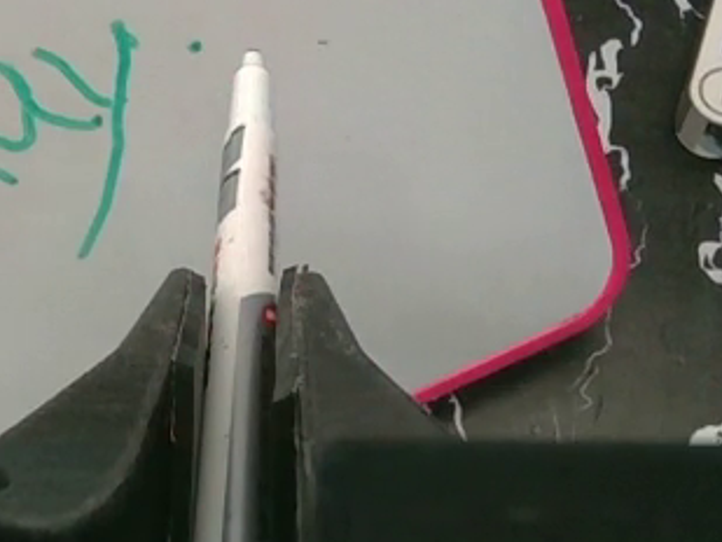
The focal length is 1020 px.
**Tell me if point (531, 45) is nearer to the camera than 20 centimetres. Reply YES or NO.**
NO

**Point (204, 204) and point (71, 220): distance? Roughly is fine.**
about 4 centimetres

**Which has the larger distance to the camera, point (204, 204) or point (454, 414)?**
point (454, 414)

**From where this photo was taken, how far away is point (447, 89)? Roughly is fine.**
about 29 centimetres

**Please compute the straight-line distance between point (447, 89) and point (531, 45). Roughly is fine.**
about 3 centimetres

